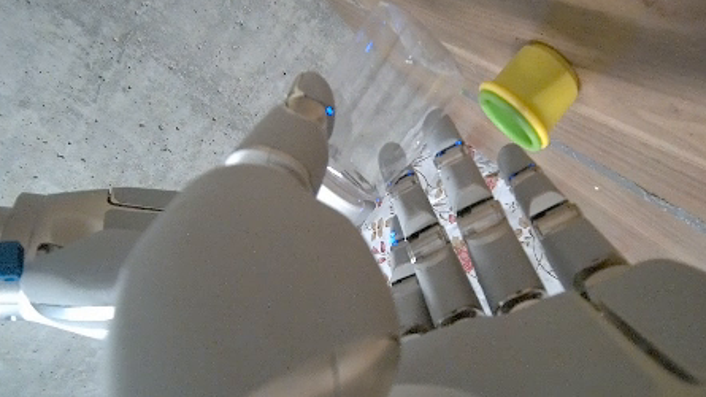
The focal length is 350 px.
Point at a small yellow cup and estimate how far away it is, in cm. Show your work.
Location: (527, 97)
Edges: (505, 67), (558, 120)
Size in the image = sqrt((558 - 505)^2 + (120 - 67)^2) = 75 px
Physical size: about 4.2 cm
Distance from the camera = focal length * physical size / size in the image = 350 * 4.2 / 75 = 19.6 cm
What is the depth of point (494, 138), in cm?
49.8
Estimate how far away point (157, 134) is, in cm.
67.8
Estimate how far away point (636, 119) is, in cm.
19.1
